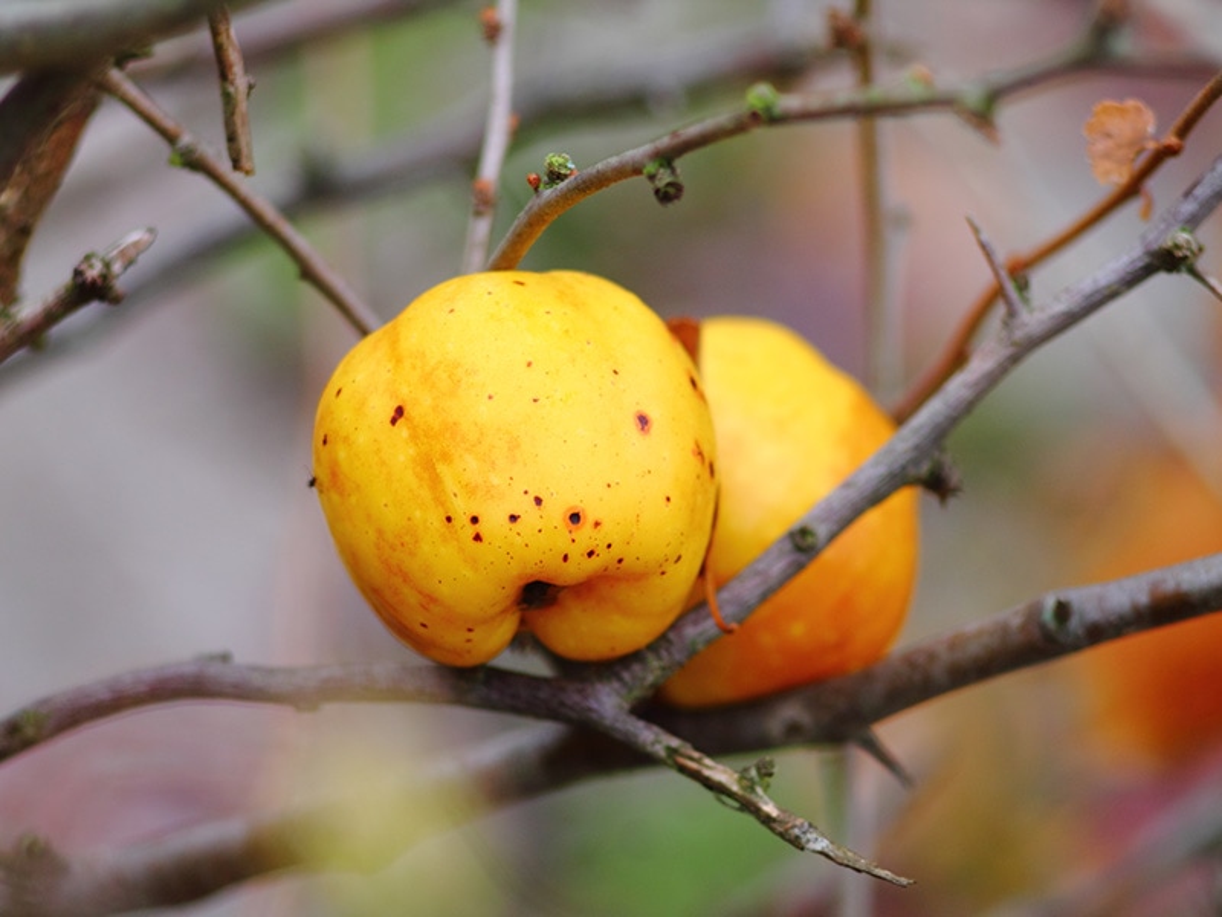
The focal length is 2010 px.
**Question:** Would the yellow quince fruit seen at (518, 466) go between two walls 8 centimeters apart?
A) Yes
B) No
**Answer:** A

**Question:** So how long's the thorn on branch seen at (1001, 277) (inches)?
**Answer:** 0.5 inches

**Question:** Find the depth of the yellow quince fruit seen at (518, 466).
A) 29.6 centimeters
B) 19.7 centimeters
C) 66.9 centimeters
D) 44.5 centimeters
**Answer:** B

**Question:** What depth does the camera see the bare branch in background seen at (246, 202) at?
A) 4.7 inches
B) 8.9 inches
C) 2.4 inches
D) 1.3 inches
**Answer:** B

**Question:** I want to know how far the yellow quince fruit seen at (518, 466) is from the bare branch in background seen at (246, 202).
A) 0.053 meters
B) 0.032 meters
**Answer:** A

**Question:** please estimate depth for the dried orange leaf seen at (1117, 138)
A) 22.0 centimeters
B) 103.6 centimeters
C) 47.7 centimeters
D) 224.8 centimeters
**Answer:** A

